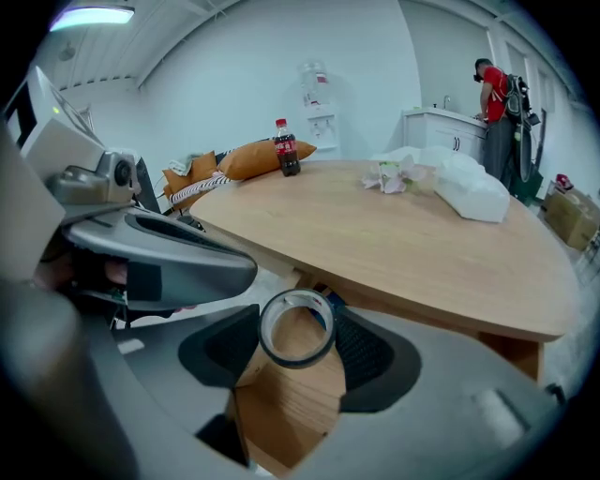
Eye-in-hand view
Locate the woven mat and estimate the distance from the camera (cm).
not in the image
